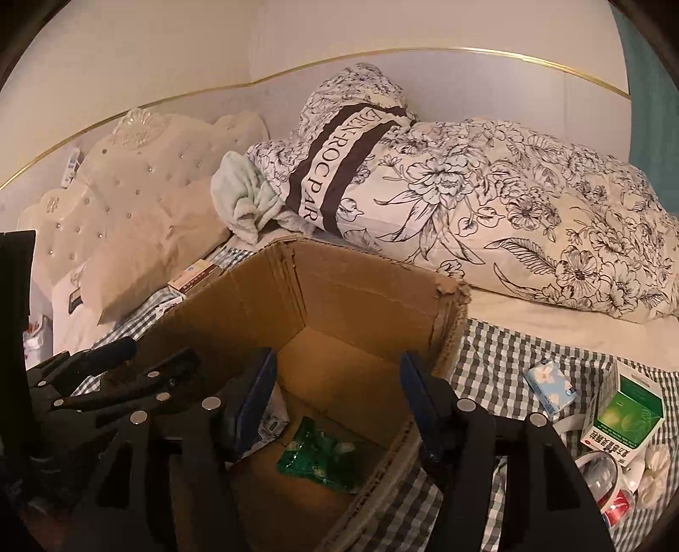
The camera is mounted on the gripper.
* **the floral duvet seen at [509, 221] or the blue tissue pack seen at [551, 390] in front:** The blue tissue pack
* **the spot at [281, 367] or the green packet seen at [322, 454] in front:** The green packet seen at [322, 454]
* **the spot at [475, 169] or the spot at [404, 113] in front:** The spot at [475, 169]
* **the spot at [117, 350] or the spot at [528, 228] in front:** The spot at [117, 350]
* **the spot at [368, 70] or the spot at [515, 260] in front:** The spot at [515, 260]
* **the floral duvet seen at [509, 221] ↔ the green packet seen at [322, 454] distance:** 0.417 m
